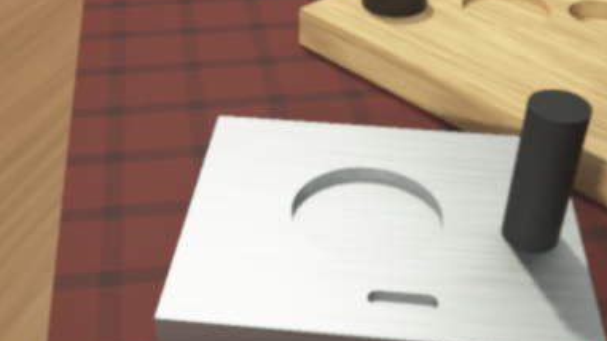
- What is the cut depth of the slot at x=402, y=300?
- 0.3 cm
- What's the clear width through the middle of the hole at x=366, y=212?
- 5.4 cm
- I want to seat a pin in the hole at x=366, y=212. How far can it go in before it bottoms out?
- 0.5 cm
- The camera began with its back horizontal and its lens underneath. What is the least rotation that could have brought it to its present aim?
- 53 deg
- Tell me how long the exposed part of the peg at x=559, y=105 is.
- 5.2 cm
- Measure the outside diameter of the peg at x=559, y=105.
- 1.9 cm
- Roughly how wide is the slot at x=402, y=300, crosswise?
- 0.7 cm
